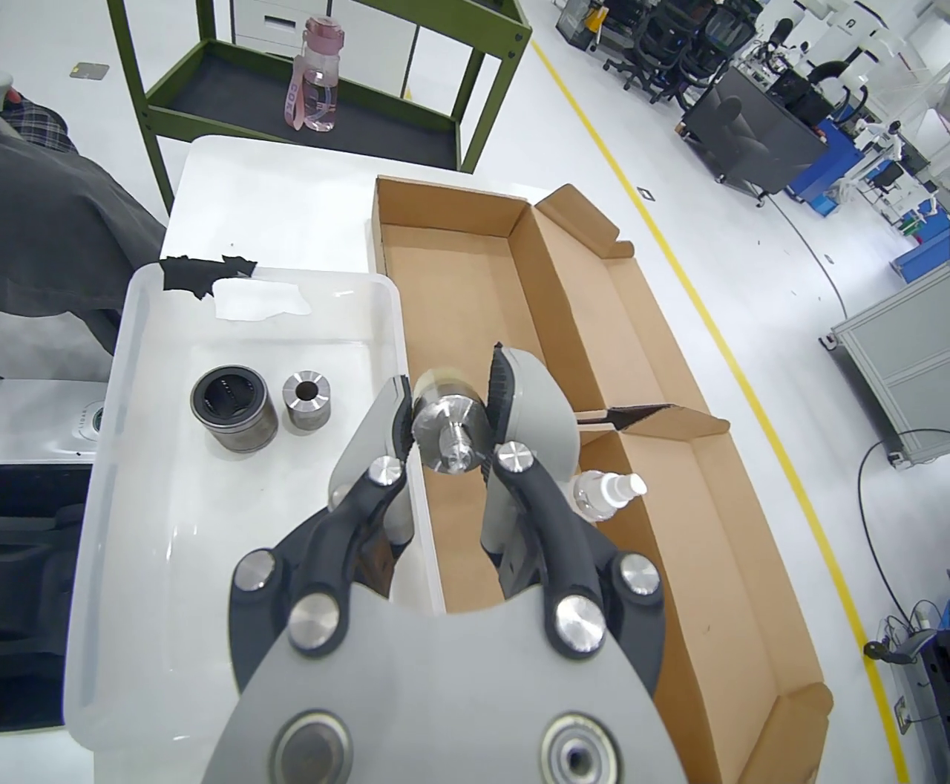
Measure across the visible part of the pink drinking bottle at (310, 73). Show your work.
Actual size ≈ 9.5 cm
Endpoints: (292, 71), (338, 76)
Size in the image = √((338 - 292)² + (76 - 71)²) = 46 px
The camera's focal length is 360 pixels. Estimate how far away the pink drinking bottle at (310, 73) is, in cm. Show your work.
Distance = focal length × actual size / size in the image = 360 × 9.5 / 46 = 74.3 cm
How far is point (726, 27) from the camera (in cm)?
246.9
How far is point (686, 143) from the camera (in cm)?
300.4
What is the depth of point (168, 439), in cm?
29.4
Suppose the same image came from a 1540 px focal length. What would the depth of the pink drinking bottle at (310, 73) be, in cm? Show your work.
Distance = focal length × actual size / size in the image = 1540 × 9.5 / 46 = 318.0 cm
